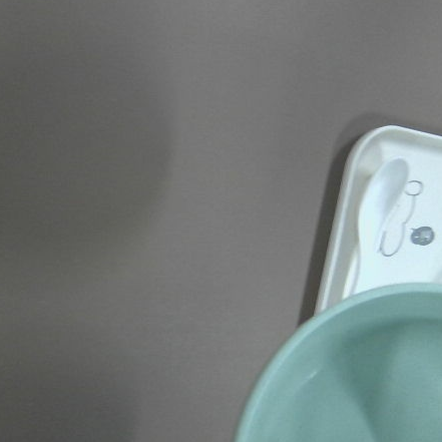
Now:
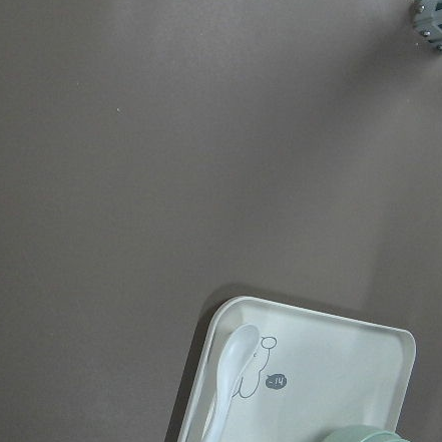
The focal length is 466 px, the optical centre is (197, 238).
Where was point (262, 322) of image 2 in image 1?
[405, 162]
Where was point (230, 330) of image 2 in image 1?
[369, 172]
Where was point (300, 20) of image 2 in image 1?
out of view
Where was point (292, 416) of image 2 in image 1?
[440, 276]
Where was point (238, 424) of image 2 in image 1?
[382, 286]
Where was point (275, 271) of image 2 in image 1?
[417, 96]
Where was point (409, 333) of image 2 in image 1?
out of view
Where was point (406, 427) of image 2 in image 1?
out of view
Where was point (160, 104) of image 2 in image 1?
out of view
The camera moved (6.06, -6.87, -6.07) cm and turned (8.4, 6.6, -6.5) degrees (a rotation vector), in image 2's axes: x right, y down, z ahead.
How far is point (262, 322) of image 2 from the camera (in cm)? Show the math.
In image 1: (405, 162)
Lens distortion: small
Corrected for the turn = (405, 162) rotated by (-8.4, -6.6, 6.5) degrees = (345, 252)
Shift in x = 345 - 262 = 83 px
Pixels from centre = 345 - 197 = 148 px
Depth = (focal length * move right - pixels from centre * move ahead) / shift = (466 * 6.06 - 148 * (-6.07)) / 83 = (2823.96 - (-898.36)) / 83 = 3722.32 / 83 = 44.8 cm
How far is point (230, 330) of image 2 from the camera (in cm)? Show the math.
In image 1: (369, 172)
Lens distortion: small
Corrected for the turn = (369, 172) rotated by (-8.4, -6.6, 6.5) degrees = (312, 258)
Shift in x = 312 - 230 = 82 px
Pixels from centre = 312 - 197 = 115 px
Depth = (focal length * move right - pixels from centre * move ahead) / shift = (466 * 6.06 - 115 * (-6.07)) / 82 = (2823.96 - (-698.05)) / 82 = 3522.01 / 82 = 43.0 cm
